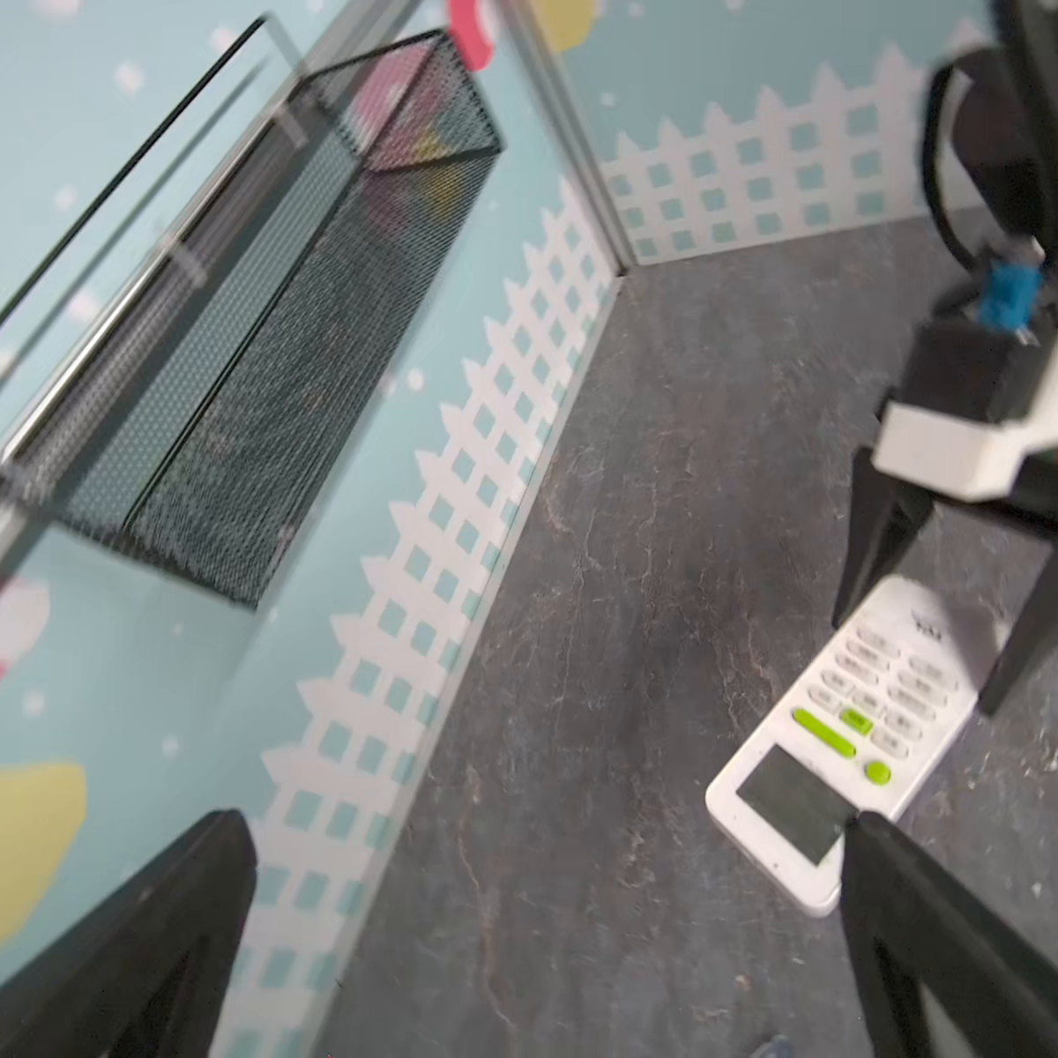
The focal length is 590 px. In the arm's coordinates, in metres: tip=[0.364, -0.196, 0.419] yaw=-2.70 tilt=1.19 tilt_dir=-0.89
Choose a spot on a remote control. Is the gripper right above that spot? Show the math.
Remote control: at (855, 736)
Where the gripper would land: (866, 954)
Offset right in the picture ≈ 0.043 m
Offset up in the picture ≈ 0.058 m
Picture right, in the arm's axes = (cos(yaw), sin(yaw)) = (cos(-2.70), sin(-2.70)) = (-0.904, -0.427)
Picture up, in the arm's axes = (-sin(yaw), cos(yaw)) = (0.427, -0.904)
Move = offset right * picture right + offset up * picture up = 0.043 * (-0.904, -0.427) + 0.058 * (0.427, -0.904) = (-0.014, -0.071) m
Goal = tip + move = (0.364, -0.196) + (-0.014, -0.071) = (0.350, -0.267) m
Distance to move = sqrt((-0.014)^2 + (-0.071)^2) = 0.072 m
Lined up (within 0.02 m)? 0.072 >= 0.02, so no
